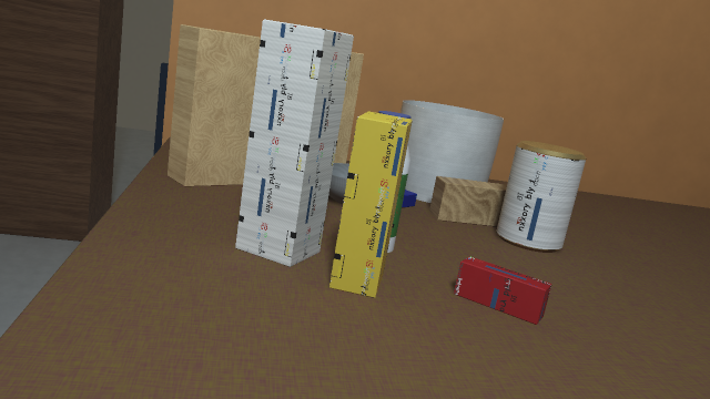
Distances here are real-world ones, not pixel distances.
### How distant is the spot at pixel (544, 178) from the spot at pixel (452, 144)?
0.16 m

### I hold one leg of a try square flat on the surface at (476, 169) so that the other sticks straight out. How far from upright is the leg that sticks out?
87 deg

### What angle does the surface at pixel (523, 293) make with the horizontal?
90 deg

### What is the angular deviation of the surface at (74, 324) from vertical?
90 deg

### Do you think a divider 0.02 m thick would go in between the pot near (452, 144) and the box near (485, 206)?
yes

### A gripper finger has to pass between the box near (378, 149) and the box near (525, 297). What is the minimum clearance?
0.06 m

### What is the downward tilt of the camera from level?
14 deg

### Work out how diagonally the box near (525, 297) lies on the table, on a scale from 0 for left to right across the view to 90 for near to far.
32 deg

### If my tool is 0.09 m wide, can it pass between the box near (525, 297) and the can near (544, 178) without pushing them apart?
yes

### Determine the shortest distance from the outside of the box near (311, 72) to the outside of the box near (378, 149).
0.03 m

